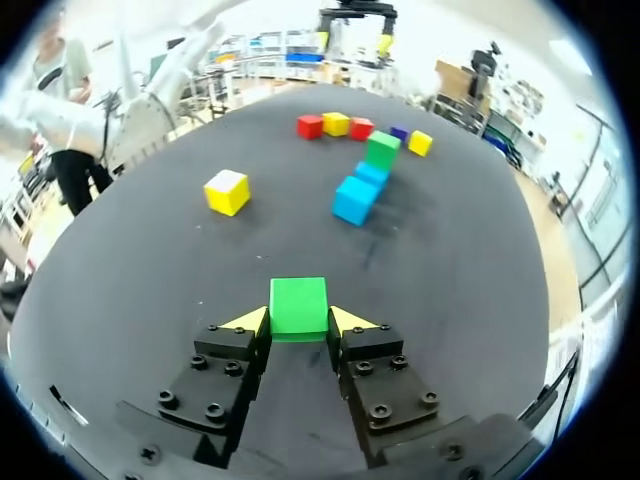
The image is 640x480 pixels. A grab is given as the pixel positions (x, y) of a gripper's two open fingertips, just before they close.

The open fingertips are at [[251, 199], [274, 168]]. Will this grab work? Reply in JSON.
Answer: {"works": false, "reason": "finger_hits_object"}

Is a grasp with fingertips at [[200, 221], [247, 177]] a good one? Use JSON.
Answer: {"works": true}

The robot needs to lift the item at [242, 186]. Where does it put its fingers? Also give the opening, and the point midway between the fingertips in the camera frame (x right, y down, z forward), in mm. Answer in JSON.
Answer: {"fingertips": [[207, 222], [250, 179]], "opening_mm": 70, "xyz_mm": [-75, -34, 201]}

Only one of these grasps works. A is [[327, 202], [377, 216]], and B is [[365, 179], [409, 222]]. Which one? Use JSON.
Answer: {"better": "A", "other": "misses"}

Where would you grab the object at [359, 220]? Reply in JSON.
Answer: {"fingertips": [[329, 196], [378, 219]]}

